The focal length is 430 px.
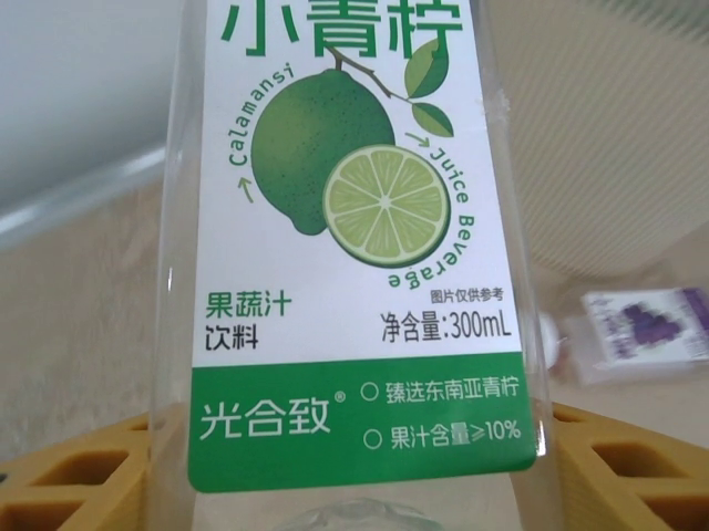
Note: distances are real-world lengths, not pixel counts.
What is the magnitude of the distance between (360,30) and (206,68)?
30 millimetres

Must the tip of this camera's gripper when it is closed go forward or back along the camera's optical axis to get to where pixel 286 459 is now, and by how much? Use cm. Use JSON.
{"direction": "back", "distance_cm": 3.2}

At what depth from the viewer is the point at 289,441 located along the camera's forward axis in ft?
0.20

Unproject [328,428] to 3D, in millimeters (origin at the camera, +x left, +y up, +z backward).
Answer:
(3, -24, -63)

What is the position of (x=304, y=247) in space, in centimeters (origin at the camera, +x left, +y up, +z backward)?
(0.7, 0.3, -7.1)

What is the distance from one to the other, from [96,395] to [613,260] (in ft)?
1.27

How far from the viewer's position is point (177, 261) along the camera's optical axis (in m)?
0.07

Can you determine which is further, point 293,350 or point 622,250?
point 622,250

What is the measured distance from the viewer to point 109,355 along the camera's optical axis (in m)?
0.29

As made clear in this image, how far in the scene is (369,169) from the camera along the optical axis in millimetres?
75

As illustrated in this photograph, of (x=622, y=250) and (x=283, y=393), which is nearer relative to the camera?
(x=283, y=393)

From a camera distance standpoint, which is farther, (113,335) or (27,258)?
(27,258)

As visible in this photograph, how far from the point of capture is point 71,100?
0.39 metres

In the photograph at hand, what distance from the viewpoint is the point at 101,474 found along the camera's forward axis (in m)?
0.07

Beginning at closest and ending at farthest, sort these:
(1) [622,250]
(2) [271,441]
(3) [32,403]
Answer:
(2) [271,441], (3) [32,403], (1) [622,250]

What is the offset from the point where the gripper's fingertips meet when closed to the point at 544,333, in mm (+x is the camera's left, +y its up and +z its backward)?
(-127, -12, -188)

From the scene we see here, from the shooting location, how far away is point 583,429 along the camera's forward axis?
74mm

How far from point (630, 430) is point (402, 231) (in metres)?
0.05

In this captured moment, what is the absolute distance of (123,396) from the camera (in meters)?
0.28

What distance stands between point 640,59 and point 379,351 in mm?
225

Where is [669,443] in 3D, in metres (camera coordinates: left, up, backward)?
(-0.051, -0.029, -0.068)

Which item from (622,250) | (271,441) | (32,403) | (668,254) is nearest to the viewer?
(271,441)

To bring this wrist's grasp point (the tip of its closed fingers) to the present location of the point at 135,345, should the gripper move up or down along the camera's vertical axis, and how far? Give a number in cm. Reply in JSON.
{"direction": "down", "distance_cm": 2.4}

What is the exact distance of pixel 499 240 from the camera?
0.07 metres

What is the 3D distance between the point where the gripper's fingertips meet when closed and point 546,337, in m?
0.23

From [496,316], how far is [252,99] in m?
0.06

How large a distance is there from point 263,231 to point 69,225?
13.87 inches
